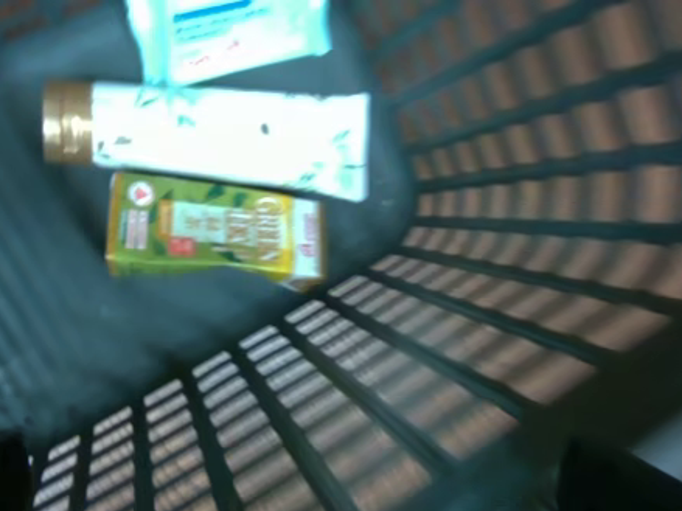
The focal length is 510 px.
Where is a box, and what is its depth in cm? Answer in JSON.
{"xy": [213, 230], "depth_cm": 31.4}
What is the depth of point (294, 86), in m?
0.34
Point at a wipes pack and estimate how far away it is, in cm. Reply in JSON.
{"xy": [229, 31], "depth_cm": 31.3}
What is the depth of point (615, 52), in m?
0.23
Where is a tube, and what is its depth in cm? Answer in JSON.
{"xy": [229, 126], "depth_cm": 32.2}
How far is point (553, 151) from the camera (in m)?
0.27
